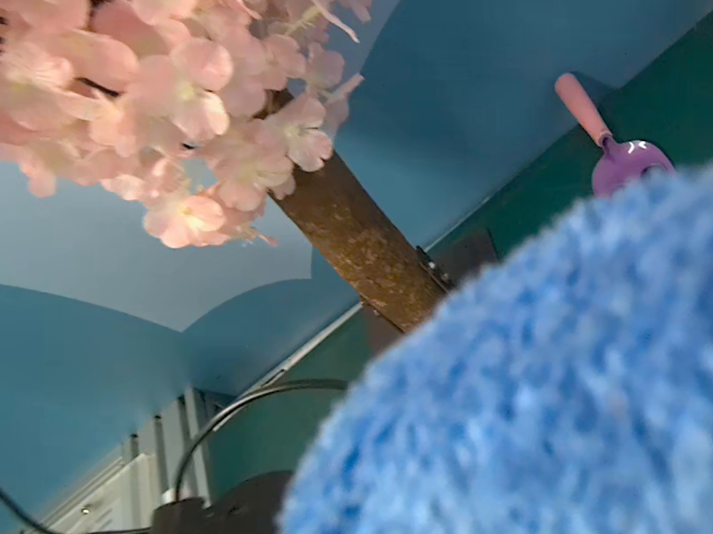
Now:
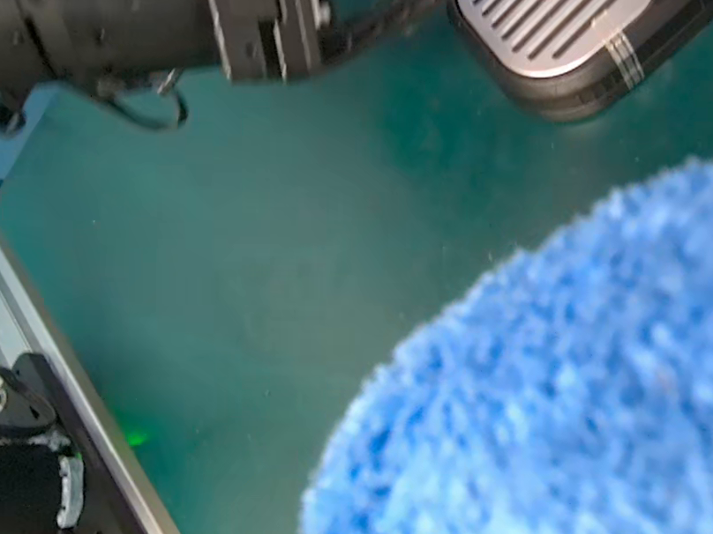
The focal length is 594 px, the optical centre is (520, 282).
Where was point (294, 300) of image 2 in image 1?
out of view
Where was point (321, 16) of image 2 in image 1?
out of view
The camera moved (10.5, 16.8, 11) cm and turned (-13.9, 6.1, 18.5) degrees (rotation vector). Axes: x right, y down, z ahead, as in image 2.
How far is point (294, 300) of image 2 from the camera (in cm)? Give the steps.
Match in image 1: out of view, so can't triangulate
Depth by eye ≈ 32.1 cm
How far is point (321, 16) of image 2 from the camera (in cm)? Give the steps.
Match in image 1: out of view, so can't triangulate
Depth by eye ≈ 21.7 cm
